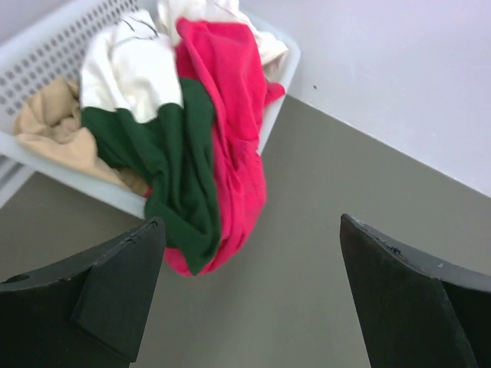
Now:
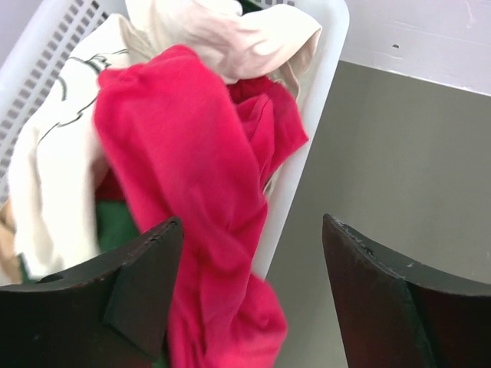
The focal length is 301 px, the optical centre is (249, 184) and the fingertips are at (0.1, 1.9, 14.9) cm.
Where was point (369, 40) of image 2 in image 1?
[301, 79]
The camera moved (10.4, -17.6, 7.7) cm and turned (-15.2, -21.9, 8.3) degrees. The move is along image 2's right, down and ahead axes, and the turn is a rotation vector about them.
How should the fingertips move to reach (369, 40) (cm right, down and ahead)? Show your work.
Match in image 1: (301, 79)
Lens distortion: small
With the camera's turn undone = (301, 79) rotated by (15.2, 21.9, -8.3) degrees = (427, -70)
Shift in y = -70 − 40 = -110 px
Pixels from centre = -70 − 184 = -254 px
Depth = (focal length × move down − pixels from centre × move ahead) ÷ shift = (301 × (-17.6) − (-254) × 7.7) ÷ (-110) = (-5297.6 − (-1955.8)) ÷ (-110) = -3341.8 ÷ (-110) = 30.4 cm
Right of the camera ≈ 12.3 cm
Down from the camera ≈ -14.8 cm
From the fingertips = (right, down, depth) − fingertips = (12.3, -14.8, 30.4) − (0.1, 1.9, 14.9) = (12.2, -16.7, 15.5) cm
Is that point where the fingertips would close? no
